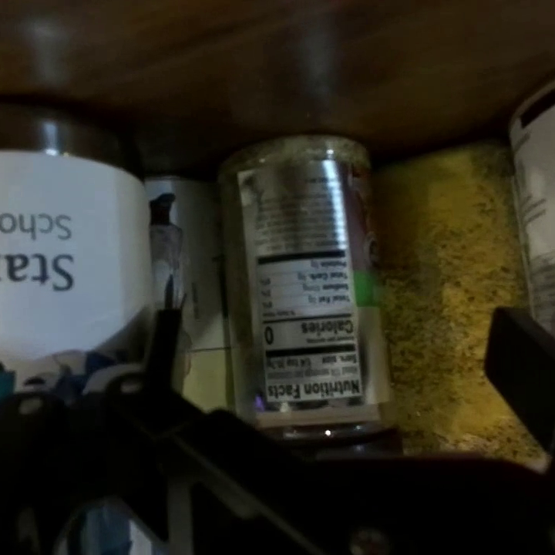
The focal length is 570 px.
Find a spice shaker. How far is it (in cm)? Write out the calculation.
Position in the image: (307, 284)
Opposite edges: (293, 137), (318, 438)
Span in the image = √((318 − 293)² + (438 − 137)²) = 302 px
True span ≈ 9.6 cm
Depth = focal length × true span ÷ span in the image = 570 × 9.6 ÷ 302 = 18.1 cm
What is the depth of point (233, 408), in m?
0.202
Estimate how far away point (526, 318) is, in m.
0.148
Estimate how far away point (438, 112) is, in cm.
17.7
